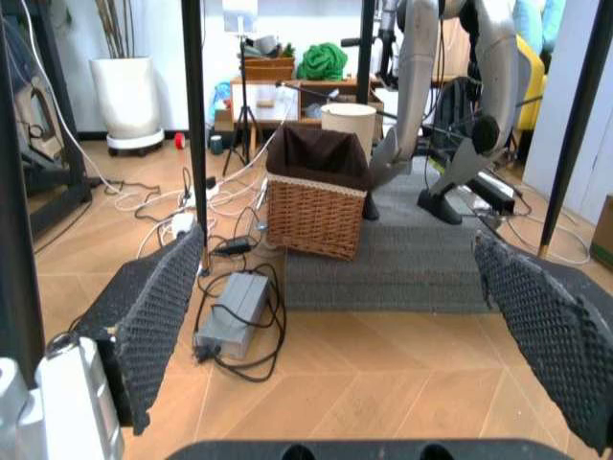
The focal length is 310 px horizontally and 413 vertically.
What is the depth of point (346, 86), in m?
2.139
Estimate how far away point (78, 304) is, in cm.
100.1
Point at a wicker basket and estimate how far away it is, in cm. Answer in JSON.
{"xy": [313, 216], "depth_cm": 94.5}
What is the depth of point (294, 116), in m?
2.201
